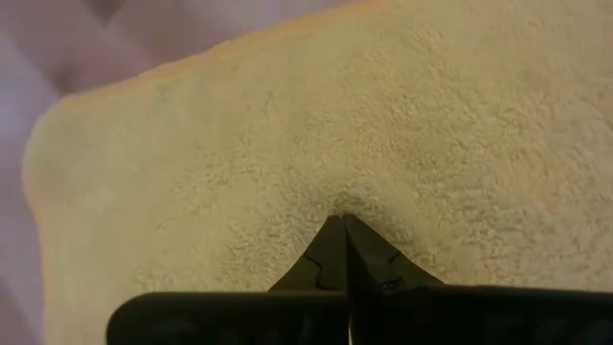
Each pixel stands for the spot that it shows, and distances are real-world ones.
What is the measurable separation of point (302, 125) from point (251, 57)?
0.04 m

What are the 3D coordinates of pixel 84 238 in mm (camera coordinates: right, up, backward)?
(-98, -29, -138)

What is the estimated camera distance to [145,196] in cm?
13.1

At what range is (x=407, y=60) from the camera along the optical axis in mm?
107

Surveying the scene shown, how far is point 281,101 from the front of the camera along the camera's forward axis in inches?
4.63

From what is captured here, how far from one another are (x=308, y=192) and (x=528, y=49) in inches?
3.31

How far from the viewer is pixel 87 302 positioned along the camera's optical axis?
0.13m

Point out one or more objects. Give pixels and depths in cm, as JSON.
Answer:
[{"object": "yellow towel", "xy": [288, 144], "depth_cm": 11.5}]

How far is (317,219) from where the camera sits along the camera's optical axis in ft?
0.36

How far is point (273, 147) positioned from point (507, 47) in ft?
0.28

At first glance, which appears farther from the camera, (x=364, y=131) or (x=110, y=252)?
(x=110, y=252)

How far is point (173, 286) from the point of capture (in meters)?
0.12

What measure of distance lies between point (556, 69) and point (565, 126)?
1.8 centimetres

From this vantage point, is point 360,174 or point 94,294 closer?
point 360,174

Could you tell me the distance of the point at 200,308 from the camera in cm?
3.5

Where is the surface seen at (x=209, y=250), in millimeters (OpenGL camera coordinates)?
(-37, -29, -119)

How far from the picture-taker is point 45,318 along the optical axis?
0.454ft
